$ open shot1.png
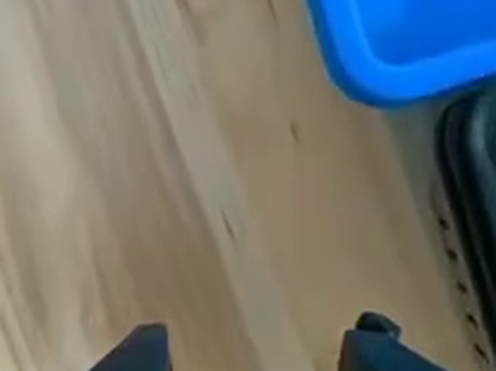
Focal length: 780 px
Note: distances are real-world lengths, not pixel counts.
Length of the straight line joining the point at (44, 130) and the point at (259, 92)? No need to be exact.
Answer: 0.06 meters
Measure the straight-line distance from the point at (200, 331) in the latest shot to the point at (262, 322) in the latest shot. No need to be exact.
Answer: 0.02 meters
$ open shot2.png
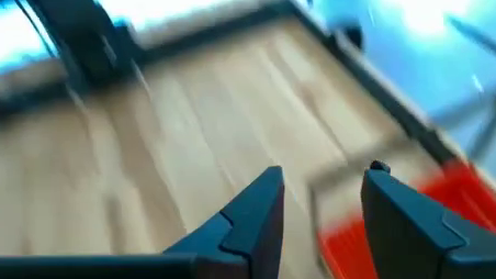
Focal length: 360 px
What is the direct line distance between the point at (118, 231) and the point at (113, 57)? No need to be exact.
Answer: 0.31 meters
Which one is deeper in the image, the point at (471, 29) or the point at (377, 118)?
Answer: the point at (471, 29)
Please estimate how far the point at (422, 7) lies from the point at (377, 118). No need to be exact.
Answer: 1.84 meters
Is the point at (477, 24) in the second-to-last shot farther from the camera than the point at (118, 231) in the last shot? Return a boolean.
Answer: false
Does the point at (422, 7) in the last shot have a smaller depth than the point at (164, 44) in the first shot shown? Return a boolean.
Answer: false
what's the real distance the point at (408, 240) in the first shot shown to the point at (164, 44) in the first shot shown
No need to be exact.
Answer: 0.09 meters
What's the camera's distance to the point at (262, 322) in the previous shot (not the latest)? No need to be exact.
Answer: 0.23 meters
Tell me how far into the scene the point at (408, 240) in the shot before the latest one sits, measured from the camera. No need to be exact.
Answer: 0.23 meters
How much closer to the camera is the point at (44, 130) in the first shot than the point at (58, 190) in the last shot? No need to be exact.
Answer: 0.29 meters
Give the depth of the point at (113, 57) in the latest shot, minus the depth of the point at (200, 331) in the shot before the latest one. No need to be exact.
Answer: 0.41 meters
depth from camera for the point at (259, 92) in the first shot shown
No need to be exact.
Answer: 0.23 meters
